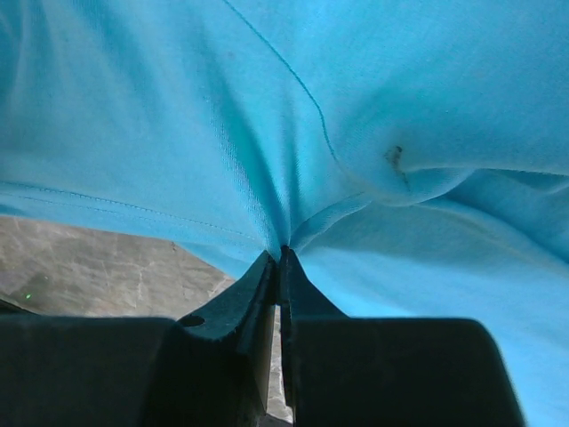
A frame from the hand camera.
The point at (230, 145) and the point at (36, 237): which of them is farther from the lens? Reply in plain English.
The point at (36, 237) sits farther back.

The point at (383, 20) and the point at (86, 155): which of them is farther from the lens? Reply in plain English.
The point at (86, 155) sits farther back.

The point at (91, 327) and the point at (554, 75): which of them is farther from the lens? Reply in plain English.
The point at (554, 75) sits farther back.

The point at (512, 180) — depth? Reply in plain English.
4.4 inches from the camera.

